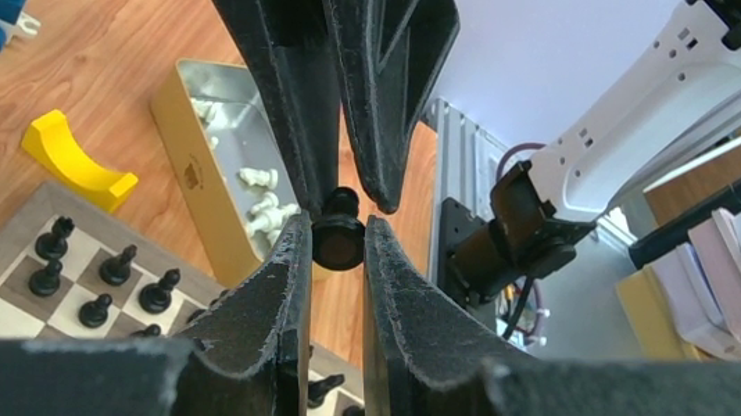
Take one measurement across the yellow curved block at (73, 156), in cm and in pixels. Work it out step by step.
Real span ≈ 7.9 cm
Edges: (32, 122), (124, 200)
Span in the image = √((124 - 32)² + (200 - 122)²) = 121 px
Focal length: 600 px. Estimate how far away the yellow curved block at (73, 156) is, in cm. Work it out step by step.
Depth = focal length × real span / span in the image = 600 × 7.9 / 121 = 39.2 cm
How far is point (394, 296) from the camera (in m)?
0.09
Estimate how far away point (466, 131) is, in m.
0.85
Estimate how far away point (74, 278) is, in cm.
34.5
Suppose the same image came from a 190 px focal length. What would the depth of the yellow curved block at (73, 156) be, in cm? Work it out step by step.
Depth = focal length × real span / span in the image = 190 × 7.9 / 121 = 12.4 cm
